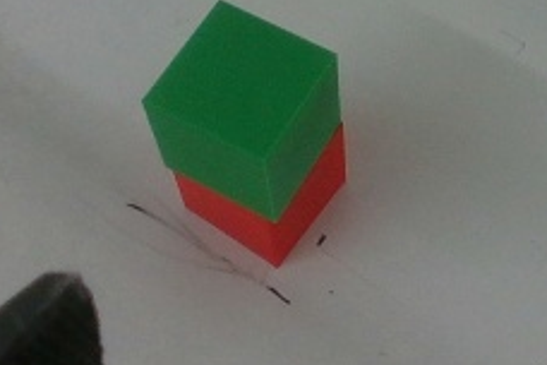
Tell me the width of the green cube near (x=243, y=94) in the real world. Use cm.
Around 6.6 cm.

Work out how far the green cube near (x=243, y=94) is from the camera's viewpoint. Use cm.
Around 38.1 cm.

